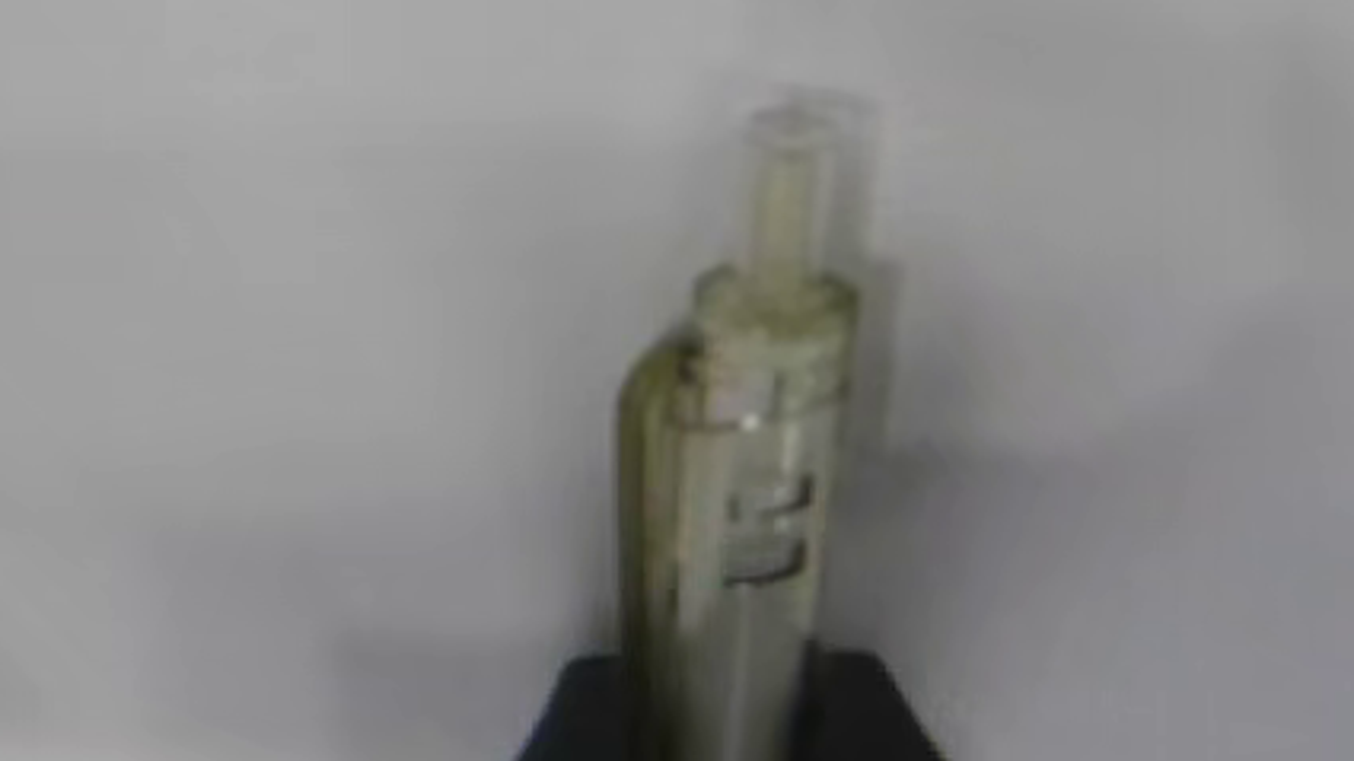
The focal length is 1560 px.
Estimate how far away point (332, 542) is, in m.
0.12
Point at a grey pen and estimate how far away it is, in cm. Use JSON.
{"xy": [734, 405], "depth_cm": 9.8}
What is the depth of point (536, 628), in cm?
11.8
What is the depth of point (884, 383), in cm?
10.7
